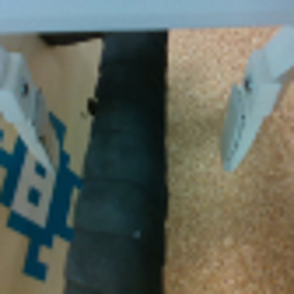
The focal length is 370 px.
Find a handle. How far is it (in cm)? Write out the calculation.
Pixel: (124, 166)
Opposite edges: (86, 161), (163, 164)
Apparent span = √((163 - 86)² + (164 - 161)²) = 77 px
True span ≈ 2.7 cm
Distance = focal length · true span / apparent span = 370 · 2.7 / 77 = 13.0 cm
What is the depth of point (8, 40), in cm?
19.3
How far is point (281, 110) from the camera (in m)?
0.298
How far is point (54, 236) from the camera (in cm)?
19.6
